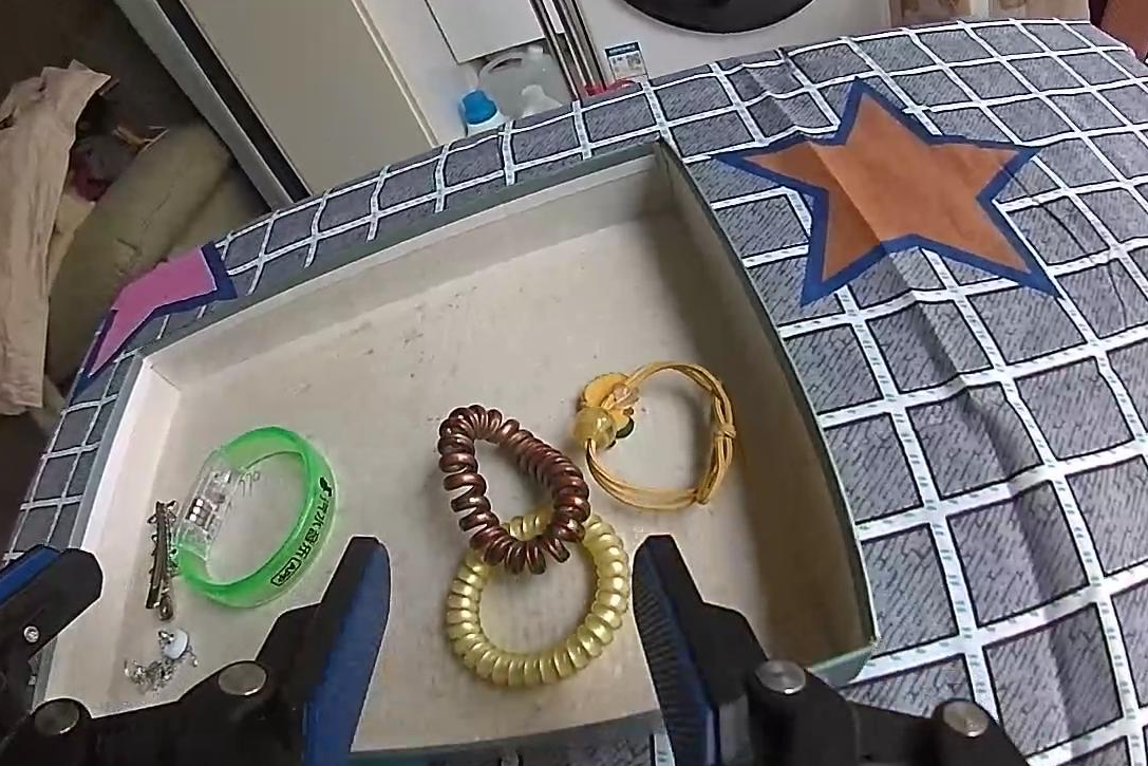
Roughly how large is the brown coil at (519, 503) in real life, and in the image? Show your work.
True size ≈ 5.0 cm
Endpoints: (438, 445), (573, 542)
Size in pixels = sqrt((573 - 438)^2 + (542 - 445)^2) = 166 px
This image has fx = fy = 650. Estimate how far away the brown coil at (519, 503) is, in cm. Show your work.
Distance = focal length * true size / size in pixels = 650 * 5.0 / 166 = 19.6 cm
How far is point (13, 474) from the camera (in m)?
1.126
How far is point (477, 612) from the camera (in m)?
0.185
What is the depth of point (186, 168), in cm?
94.2
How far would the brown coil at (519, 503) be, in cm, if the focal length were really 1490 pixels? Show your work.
Distance = focal length * true size / size in pixels = 1490 * 5.0 / 166 = 44.9 cm
